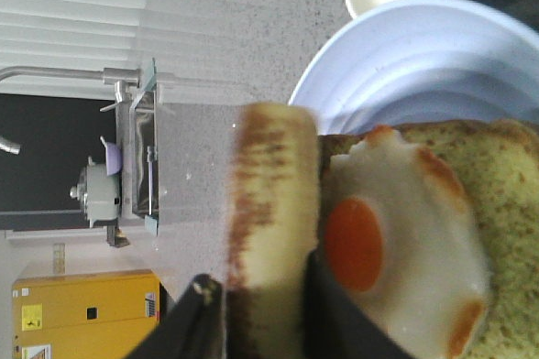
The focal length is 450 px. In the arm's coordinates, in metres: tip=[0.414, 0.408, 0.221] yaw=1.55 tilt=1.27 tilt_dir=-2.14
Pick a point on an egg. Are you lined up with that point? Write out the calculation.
Egg: at (392, 249)
Where the gripper would land if lowered vertically: (454, 295)
Offset right in the picture ~ -0.024 m
Offset up in the picture ~ 0.013 m
Picture right, in the arm's axes = (cos(yaw), sin(yaw)) = (cos(1.55), sin(1.55)) = (0.021, 1.000)
Picture up, in the arm's axes = (-sin(yaw), cos(yaw)) = (-1.000, 0.021)
Move = offset right * picture right + offset up * picture up = -0.024 * (0.021, 1.000) + 0.013 * (-1.000, 0.021) = (-0.014, -0.024) m
New position = tip + move = (0.414, 0.408) + (-0.014, -0.024) = (0.400, 0.384) m
Length of the move = sqrt((-0.014)**2 + (-0.024)**2) = 0.028 m
Lined up (within 0.02 m)? 0.028 >= 0.02, so no
